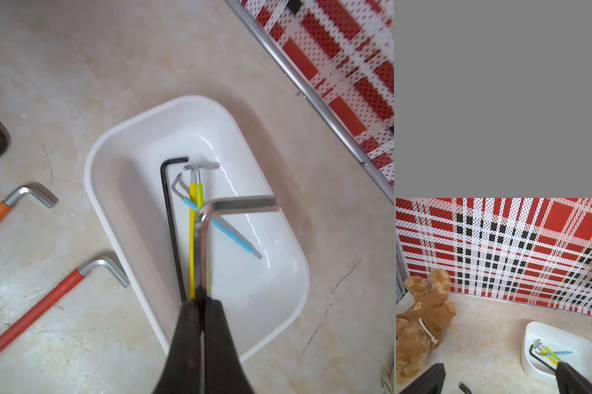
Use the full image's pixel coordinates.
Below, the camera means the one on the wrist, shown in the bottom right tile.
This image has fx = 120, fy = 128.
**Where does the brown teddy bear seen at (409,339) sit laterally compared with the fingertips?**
left: 198 mm

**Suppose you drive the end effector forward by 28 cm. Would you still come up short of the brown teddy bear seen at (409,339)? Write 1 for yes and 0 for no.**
0

